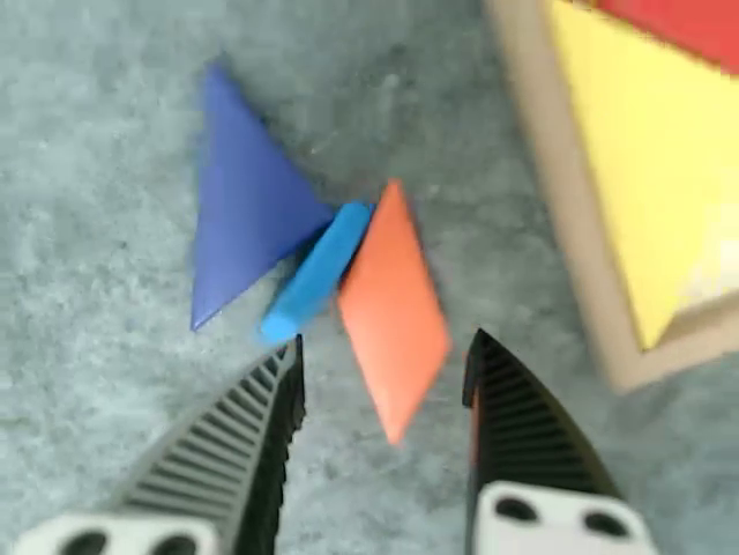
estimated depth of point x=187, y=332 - 155 mm
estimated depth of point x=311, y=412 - 164 mm
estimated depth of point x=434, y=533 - 173 mm
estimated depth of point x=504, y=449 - 90 mm
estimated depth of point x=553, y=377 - 160 mm
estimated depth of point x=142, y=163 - 142 mm
